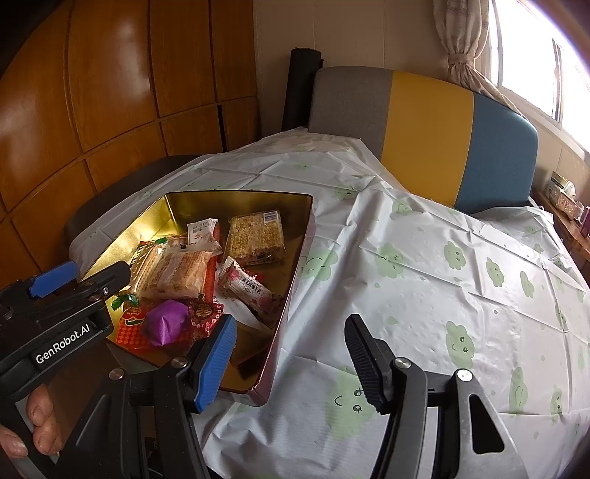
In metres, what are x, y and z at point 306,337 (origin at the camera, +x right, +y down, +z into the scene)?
(0.017, 0.080, 0.217)

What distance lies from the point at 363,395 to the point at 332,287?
130 mm

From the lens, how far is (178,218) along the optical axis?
0.394 meters

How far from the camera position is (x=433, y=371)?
17.4 centimetres

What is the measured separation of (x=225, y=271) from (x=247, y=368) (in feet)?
0.344

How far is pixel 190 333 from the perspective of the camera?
0.183 m

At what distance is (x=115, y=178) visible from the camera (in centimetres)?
68.5

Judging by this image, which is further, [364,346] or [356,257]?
[356,257]

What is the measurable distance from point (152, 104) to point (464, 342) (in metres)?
1.214

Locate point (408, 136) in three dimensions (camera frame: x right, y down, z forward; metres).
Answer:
(0.500, -0.507, 0.760)

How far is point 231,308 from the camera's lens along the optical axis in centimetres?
21.4

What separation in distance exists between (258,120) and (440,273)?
149.4 centimetres

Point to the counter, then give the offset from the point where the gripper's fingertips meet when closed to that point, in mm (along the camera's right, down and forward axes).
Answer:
[424, 280], offset (178, -6, 132)

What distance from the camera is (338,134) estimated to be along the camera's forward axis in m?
0.916

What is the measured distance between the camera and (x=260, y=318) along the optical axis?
0.217 metres

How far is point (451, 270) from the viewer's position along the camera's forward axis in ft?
0.898

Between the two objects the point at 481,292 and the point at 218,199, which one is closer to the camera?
the point at 481,292

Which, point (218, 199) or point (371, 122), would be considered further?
point (371, 122)
